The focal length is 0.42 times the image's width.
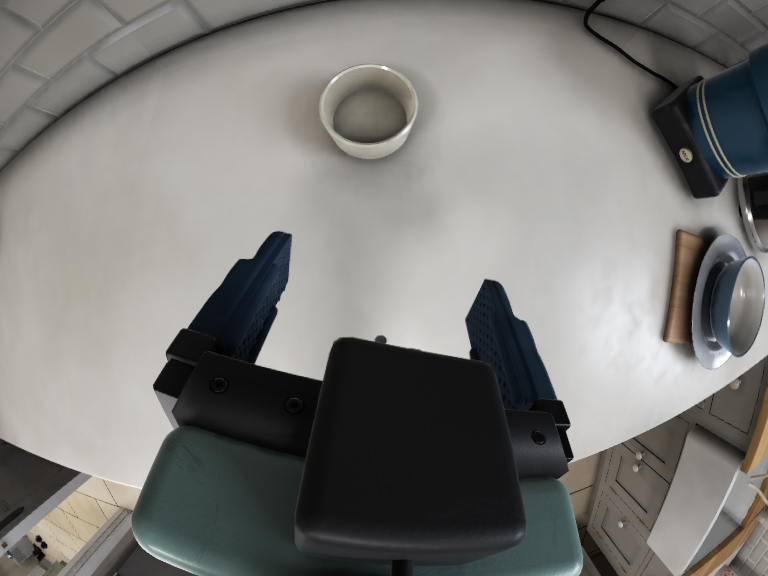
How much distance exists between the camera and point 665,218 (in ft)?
0.971

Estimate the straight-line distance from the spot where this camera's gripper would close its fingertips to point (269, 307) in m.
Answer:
0.057

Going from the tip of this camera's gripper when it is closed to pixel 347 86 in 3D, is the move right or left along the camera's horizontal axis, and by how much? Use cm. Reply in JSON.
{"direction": "left", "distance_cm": 3.4}

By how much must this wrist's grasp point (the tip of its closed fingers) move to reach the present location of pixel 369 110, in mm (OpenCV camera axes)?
(-14, -165, 118)

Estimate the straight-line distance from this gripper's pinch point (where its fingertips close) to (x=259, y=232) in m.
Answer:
0.192

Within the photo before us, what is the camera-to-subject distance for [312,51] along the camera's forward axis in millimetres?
276

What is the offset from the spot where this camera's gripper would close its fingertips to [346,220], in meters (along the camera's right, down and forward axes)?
(-0.035, -0.059, 0.138)

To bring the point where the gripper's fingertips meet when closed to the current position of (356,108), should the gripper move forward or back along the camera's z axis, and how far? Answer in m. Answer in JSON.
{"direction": "forward", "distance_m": 0.118}

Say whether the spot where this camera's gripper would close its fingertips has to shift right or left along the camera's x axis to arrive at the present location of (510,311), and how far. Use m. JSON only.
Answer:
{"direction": "right", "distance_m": 0.056}

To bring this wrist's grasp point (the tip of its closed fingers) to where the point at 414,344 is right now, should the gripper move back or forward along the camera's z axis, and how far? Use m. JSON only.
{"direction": "forward", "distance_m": 0.152}

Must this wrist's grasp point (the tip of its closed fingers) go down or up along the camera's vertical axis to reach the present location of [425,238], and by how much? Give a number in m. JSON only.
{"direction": "up", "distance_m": 0.042}

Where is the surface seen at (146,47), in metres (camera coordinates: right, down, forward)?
(-0.292, -0.296, 0.241)

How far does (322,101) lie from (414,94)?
78 mm

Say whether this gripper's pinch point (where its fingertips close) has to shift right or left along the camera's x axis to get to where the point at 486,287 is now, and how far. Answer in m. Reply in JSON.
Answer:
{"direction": "right", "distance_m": 0.049}

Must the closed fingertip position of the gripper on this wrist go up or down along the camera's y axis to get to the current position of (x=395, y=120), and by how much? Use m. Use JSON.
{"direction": "up", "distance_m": 0.154}

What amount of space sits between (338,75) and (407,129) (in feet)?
0.264

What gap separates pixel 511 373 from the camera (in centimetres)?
10.5

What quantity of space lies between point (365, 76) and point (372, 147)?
0.080 meters

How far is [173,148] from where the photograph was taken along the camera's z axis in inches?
11.24

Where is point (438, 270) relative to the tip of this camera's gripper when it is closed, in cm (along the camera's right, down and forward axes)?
(5.1, -1.2, 14.4)
